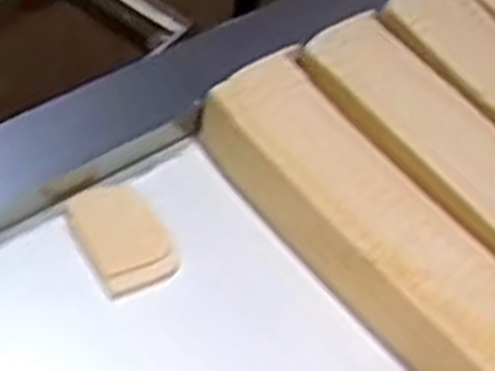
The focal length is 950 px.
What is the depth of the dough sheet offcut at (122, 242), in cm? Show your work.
Edges: (91, 188), (150, 287)
True size ≈ 8.0 cm
Apparent size = sqrt((150 - 91)^2 + (287 - 188)^2) = 115 px
Distance from the camera = focal length * true size / apparent size = 950 * 8.0 / 115 = 66.1 cm
